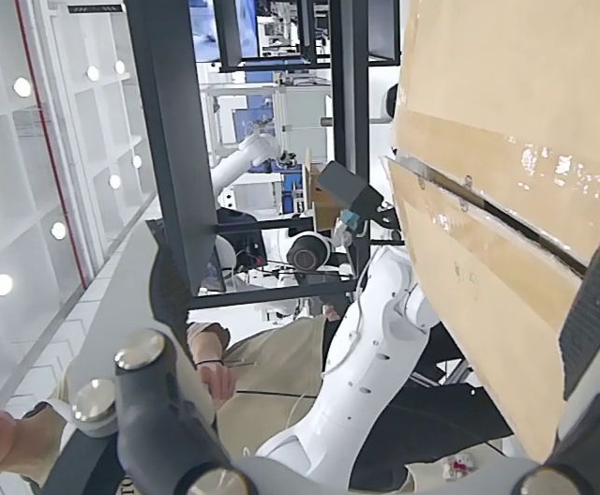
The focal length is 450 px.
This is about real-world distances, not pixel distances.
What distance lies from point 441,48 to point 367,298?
34.9 centimetres

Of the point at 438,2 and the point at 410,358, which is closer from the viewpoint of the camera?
the point at 438,2

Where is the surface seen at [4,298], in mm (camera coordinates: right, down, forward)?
(-2806, 482, 5153)

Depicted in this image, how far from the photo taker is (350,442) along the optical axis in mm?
580

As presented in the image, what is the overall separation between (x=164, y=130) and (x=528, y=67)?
2.279 ft

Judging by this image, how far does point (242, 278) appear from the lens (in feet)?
5.335

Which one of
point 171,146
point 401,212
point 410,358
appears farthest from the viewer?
point 171,146

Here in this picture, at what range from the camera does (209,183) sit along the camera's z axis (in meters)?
1.079

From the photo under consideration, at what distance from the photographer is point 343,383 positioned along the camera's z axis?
22.11 inches

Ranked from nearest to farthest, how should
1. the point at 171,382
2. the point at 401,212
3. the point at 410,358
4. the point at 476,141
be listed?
1. the point at 171,382
2. the point at 476,141
3. the point at 401,212
4. the point at 410,358

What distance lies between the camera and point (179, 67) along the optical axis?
88.3 centimetres

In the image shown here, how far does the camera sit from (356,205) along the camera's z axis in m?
0.427

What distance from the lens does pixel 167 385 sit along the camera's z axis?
0.269 ft

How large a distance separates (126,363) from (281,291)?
2.563ft

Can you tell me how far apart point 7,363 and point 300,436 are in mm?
5146

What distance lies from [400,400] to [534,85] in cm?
81.1

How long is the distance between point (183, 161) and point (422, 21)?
2.173ft

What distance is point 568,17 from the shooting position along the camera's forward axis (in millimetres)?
122

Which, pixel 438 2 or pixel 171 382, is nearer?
pixel 171 382

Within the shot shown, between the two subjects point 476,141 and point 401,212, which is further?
point 401,212

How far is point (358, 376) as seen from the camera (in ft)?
1.794

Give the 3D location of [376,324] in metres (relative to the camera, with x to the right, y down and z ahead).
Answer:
(0.083, 0.092, 0.527)

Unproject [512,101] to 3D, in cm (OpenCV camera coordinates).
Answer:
(8.1, -5.4, 16.2)
